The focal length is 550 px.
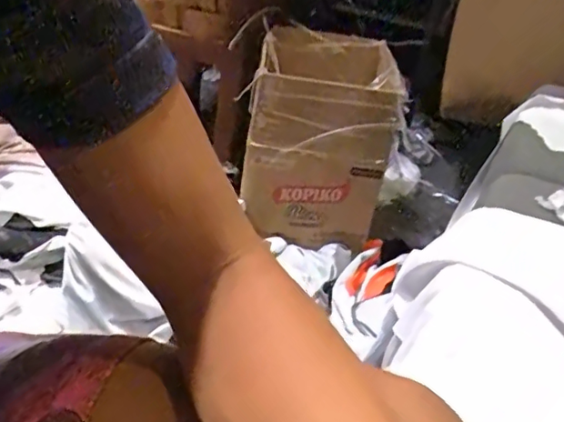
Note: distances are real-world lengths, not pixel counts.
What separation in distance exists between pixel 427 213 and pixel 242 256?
1.228 meters

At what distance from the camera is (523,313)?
459mm

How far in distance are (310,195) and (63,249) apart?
1.483ft

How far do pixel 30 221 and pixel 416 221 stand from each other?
96.3 cm

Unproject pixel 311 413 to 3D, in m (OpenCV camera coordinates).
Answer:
(0.011, 0.077, 0.209)

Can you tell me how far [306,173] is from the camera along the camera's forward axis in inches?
40.82

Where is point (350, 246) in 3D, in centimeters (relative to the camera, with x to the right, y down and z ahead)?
(13.0, 6.8, 104.5)

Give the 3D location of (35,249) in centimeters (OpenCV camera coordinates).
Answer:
(-34.9, 5.5, 78.1)

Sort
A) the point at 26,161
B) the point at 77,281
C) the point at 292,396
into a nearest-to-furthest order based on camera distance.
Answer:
1. the point at 292,396
2. the point at 77,281
3. the point at 26,161

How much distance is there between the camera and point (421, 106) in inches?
55.24

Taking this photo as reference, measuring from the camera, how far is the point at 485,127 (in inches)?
42.12

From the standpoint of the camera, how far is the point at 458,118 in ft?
3.941

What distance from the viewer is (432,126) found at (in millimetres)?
1349

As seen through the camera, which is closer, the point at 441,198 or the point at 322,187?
the point at 322,187

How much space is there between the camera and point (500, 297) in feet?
1.568

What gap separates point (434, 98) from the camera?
1311mm

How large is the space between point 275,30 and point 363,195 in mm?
382

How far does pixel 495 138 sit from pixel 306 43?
1.326 feet

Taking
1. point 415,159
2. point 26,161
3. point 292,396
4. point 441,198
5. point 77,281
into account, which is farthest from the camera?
point 415,159

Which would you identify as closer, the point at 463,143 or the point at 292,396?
the point at 292,396

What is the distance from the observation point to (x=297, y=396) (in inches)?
8.36

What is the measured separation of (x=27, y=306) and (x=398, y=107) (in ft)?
2.117

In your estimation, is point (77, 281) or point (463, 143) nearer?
point (77, 281)
